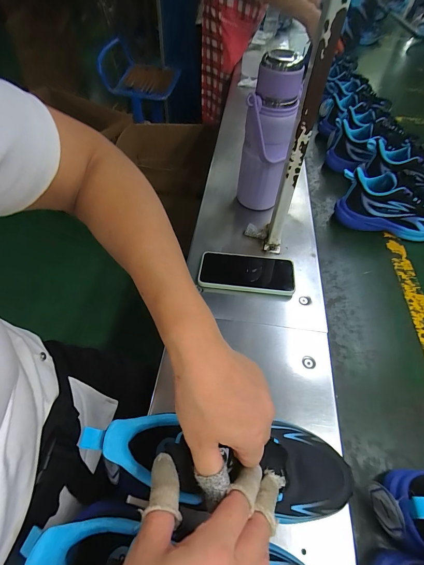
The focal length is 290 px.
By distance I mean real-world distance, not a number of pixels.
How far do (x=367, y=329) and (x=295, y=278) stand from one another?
0.454ft

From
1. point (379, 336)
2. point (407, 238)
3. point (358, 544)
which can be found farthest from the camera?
point (407, 238)

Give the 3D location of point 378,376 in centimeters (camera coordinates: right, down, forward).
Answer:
(24.3, 13.7, 42.4)

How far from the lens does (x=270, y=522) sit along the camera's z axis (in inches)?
8.37

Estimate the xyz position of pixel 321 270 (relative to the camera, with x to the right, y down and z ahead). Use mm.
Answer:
(205, -23, 547)

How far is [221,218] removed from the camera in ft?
2.093

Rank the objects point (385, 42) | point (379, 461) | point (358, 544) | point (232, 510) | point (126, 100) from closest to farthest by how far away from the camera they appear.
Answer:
point (232, 510), point (358, 544), point (379, 461), point (126, 100), point (385, 42)

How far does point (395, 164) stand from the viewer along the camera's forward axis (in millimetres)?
649

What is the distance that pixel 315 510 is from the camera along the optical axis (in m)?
0.272

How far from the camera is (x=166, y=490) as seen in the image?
0.682 ft

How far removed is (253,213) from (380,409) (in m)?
0.423

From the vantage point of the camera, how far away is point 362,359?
43.4cm

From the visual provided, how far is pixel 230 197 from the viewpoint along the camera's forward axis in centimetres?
68.3

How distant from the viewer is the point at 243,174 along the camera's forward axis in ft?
1.916

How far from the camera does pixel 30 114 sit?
0.194 m

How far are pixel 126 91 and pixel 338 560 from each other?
5.315 feet

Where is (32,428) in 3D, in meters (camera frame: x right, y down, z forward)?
(-0.158, 0.128, 0.256)

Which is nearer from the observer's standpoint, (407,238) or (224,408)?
(224,408)

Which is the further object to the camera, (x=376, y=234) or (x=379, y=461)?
(x=376, y=234)

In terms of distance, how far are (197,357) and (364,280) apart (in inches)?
17.53

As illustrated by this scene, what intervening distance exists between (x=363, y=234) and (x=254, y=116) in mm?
336

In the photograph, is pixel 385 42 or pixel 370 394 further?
pixel 385 42

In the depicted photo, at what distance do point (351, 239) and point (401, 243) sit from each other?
0.098 metres
